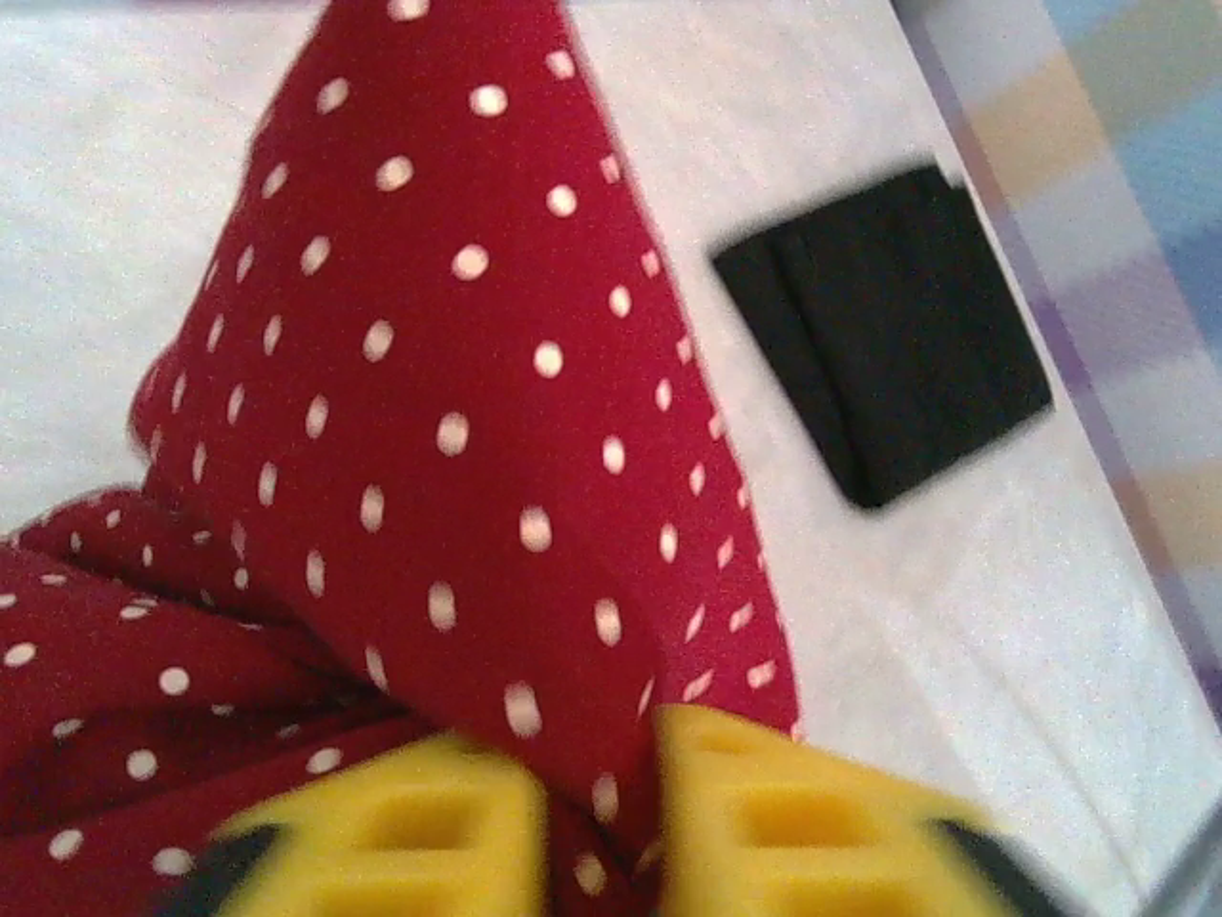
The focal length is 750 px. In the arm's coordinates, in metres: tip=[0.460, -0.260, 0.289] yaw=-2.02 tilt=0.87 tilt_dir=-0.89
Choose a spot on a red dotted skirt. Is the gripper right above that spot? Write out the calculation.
Red dotted skirt: pixel (440, 440)
Spot straight below the gripper: (606, 744)
Error right in the picture ≈ -0.026 m
Error up in the picture ≈ 0.032 m
Picture right, in the arm's axes = (cos(yaw), sin(yaw)) = (cos(-2.02), sin(-2.02)) = (-0.434, -0.901)
Picture up, in the arm's axes = (-sin(yaw), cos(yaw)) = (0.901, -0.434)
Move = error right × picture right + error up × picture up = -0.026 × (-0.434, -0.901) + 0.032 × (0.901, -0.434) = (0.040, 0.010) m
New position = tip + move = (0.460, -0.260) + (0.040, 0.010) = (0.500, -0.250) m
Length of the move = √(0.040² + 0.010²) = 0.041 m
Lined up (within 0.02 m)? 0.041 ≥ 0.02, so no
